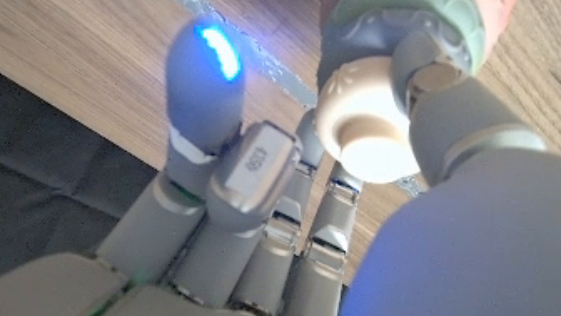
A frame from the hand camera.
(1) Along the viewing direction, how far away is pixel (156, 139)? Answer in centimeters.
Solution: ~41.2 cm
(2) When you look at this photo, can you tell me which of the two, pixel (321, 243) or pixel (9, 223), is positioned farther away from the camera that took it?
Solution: pixel (9, 223)
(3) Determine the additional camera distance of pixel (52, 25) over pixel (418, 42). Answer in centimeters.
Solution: ~20.4 cm
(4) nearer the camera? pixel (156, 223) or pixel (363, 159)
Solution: pixel (156, 223)
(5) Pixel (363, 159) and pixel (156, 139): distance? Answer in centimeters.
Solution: ~32.4 cm
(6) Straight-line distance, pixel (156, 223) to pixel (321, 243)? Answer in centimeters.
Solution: ~6.7 cm
